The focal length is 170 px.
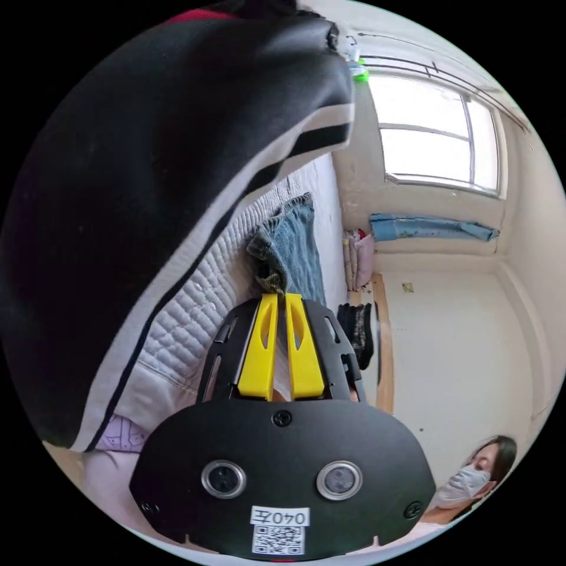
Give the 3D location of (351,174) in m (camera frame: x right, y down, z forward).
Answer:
(0.731, -1.251, 1.481)

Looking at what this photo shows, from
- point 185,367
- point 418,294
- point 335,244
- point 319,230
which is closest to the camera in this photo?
point 185,367

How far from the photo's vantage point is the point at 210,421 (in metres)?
0.042

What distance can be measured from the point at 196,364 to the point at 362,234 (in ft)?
6.916

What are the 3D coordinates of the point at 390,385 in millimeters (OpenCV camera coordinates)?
(954, 871, 1168)

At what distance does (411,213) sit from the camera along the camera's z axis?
1521 mm

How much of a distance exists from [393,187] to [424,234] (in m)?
0.692

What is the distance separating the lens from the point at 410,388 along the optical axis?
108.8 cm

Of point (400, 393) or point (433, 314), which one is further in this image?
point (433, 314)

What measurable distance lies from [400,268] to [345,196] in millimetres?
1273

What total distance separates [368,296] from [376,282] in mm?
303

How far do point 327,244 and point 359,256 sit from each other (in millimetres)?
1218

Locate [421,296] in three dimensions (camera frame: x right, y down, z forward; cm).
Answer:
(174.4, 9.8, 170.2)

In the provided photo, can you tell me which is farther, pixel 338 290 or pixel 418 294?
pixel 418 294

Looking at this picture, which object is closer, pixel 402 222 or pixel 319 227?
pixel 319 227

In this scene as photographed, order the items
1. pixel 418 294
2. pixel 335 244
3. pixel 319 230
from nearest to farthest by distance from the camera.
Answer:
pixel 319 230
pixel 335 244
pixel 418 294

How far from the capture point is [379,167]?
1.336 m

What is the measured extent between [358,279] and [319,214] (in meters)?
1.512

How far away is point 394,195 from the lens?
147.5 cm

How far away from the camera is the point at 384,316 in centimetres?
166.1

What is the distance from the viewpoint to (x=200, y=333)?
4.11 inches

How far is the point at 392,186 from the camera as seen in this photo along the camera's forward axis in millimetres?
1422

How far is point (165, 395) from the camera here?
7.4 cm
